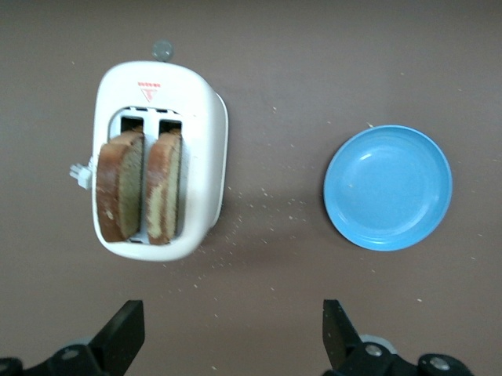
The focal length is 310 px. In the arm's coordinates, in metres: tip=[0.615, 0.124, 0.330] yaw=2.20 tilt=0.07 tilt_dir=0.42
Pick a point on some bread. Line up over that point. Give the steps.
Bread: pixel (119, 172)
Where the gripper would land: (250, 196)
Gap right in the picture ≈ -0.108 m
Gap up in the picture ≈ 0.064 m
Picture right, in the arm's axes = (cos(yaw), sin(yaw)) = (cos(2.20), sin(2.20)) = (-0.589, 0.808)
Picture up, in the arm's axes = (-sin(yaw), cos(yaw)) = (-0.808, -0.589)
Move = gap right × picture right + gap up × picture up = -0.108 × (-0.589, 0.808) + 0.064 × (-0.808, -0.589) = (0.012, -0.125) m
New position = tip + move = (0.615, 0.124) + (0.012, -0.125) = (0.627, -0.001) m
Distance to move = √(0.012² + (-0.125)²) = 0.126 m
Lined up before the move (within 0.02 m)? 0.126 ≥ 0.02, so no
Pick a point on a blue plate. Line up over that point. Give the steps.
Blue plate: pixel (389, 186)
Where the gripper would land: (250, 196)
Gap right in the picture ≈ 0.225 m
Gap up in the picture ≈ 0.015 m
Picture right, in the arm's axes = (cos(yaw), sin(yaw)) = (cos(2.20), sin(2.20)) = (-0.589, 0.808)
Picture up, in the arm's axes = (-sin(yaw), cos(yaw)) = (-0.808, -0.589)
Move = gap right × picture right + gap up × picture up = 0.225 × (-0.589, 0.808) + 0.015 × (-0.808, -0.589) = (-0.145, 0.173) m
New position = tip + move = (0.615, 0.124) + (-0.145, 0.173) = (0.470, 0.297) m
Distance to move = √((-0.145)² + 0.173²) = 0.226 m
Lined up before the move (within 0.02 m)? 0.226 ≥ 0.02, so no
